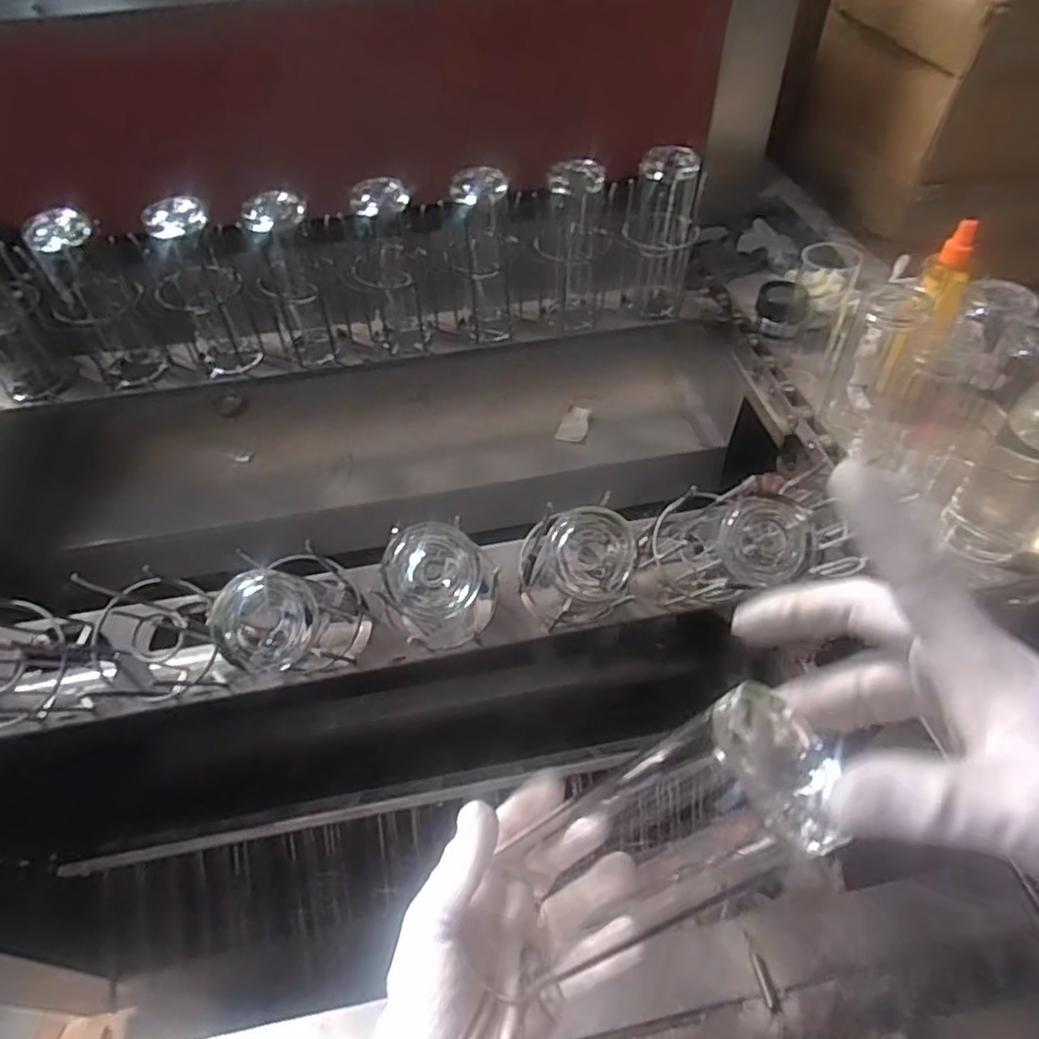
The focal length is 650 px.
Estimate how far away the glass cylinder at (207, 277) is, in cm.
78.0
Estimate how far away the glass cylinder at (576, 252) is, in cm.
83.2
